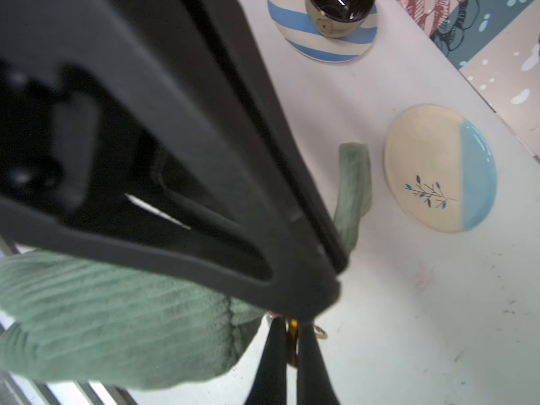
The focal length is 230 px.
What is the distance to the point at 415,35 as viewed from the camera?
411mm

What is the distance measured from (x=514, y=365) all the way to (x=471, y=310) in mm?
102

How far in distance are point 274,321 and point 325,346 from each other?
274mm

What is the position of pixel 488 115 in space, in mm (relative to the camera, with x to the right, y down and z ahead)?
(419, -155, 396)

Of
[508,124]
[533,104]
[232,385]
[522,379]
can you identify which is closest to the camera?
[232,385]

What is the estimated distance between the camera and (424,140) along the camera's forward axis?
0.365m

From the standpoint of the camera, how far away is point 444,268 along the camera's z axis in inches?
13.35

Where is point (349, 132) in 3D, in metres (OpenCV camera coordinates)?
(0.132, -0.108, 0.364)

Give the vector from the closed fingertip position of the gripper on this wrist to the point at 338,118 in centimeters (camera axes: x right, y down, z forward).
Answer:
(10.4, -18.0, 27.1)

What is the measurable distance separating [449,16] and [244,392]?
2.233 feet

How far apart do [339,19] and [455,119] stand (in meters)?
0.260

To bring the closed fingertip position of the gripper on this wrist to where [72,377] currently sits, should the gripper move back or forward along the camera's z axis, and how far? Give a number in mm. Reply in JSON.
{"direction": "back", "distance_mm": 26}

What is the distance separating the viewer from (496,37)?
37.0 cm

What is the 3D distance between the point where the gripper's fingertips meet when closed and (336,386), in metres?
0.286

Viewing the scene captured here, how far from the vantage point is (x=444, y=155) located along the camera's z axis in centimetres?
36.3

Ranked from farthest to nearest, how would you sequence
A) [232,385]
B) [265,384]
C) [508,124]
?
[508,124]
[232,385]
[265,384]

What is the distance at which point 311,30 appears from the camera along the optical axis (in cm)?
38.3

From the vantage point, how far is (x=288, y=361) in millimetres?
84

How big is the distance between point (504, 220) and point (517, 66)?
0.865ft

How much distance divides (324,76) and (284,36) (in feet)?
0.292

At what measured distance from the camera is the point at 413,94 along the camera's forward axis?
388 mm

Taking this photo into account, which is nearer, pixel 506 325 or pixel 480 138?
pixel 506 325

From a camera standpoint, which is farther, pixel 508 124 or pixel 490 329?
pixel 508 124

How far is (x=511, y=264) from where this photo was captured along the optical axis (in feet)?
1.148

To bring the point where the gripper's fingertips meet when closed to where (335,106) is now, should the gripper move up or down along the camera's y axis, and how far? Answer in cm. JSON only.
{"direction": "up", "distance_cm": 19.9}

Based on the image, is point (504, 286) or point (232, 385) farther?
point (504, 286)

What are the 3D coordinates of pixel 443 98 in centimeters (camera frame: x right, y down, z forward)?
(32.4, -18.1, 39.3)
